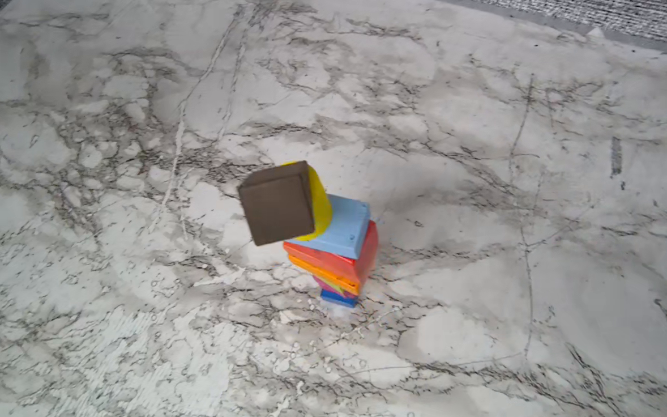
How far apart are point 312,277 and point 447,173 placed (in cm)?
16.2

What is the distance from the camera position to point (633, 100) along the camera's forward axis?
14.14 inches

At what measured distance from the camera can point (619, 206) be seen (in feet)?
1.04

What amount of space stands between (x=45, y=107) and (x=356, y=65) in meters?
0.37

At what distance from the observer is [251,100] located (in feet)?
1.51

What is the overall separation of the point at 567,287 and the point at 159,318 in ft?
1.18

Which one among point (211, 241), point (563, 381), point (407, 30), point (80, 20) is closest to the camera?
point (563, 381)

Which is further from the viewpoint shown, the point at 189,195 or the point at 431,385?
the point at 189,195

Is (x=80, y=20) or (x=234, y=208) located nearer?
(x=234, y=208)

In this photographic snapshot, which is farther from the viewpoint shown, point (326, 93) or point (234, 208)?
point (326, 93)

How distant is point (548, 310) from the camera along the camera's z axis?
293mm

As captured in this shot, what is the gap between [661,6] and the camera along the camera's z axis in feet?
1.26

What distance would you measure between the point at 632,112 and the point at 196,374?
0.48m

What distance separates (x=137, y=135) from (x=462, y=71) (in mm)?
372

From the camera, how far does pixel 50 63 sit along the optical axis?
55.2 centimetres

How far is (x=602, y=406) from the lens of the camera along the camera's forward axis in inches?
10.05

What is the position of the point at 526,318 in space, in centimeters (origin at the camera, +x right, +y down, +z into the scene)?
(16.2, 8.6, 29.4)

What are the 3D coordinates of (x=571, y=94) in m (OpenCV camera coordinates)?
(0.255, -0.115, 0.378)

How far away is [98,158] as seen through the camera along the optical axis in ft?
1.52

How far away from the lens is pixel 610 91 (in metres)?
0.37

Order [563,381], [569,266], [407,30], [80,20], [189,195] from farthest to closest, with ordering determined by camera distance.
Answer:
[80,20] > [407,30] > [189,195] > [569,266] > [563,381]

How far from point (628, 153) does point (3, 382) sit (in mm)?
604

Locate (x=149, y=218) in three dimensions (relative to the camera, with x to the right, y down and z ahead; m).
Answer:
(-0.180, 0.011, 0.416)
